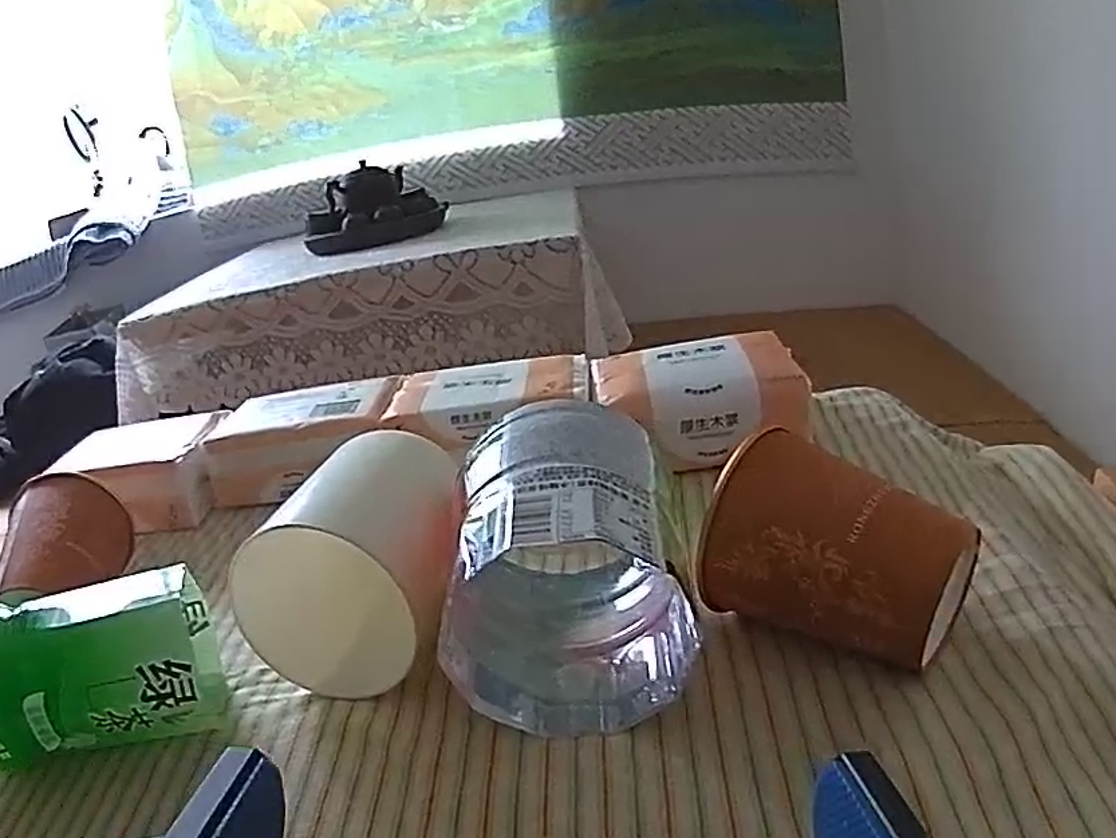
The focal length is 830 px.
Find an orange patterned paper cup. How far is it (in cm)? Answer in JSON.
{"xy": [812, 543], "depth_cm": 25.8}
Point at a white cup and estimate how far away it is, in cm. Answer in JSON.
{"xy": [336, 591], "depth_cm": 27.3}
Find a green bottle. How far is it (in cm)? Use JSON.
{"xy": [106, 664], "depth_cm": 25.6}
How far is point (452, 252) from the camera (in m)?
1.054
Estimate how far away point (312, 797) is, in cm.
25.6
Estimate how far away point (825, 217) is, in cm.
164.2
